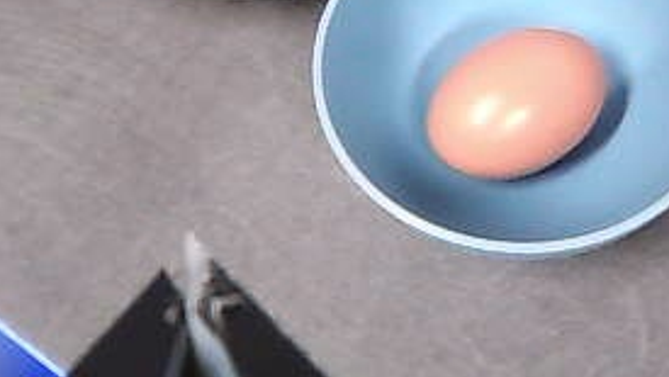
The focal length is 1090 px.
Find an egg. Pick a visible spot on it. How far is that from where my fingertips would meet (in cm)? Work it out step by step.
Where the fingertips would meet: at (193, 293), depth ≈ 13.4 cm
Egg: at (519, 103), depth ≈ 33.9 cm
Forward = object depth - fingertip depth = 33.9 - 13.4 = 20.5 cm
Right of the fingertips ≈ 10.0 cm
Down from the fingertips ≈ -1.9 cm
Total distance = sqrt(forward^2 + right^2 + down^2) = sqrt(20.5^2 + 10.0^2 + (-1.9)^2) = 22.9 cm
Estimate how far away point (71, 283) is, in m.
0.390
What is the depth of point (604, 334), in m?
0.339
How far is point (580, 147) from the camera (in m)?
0.355
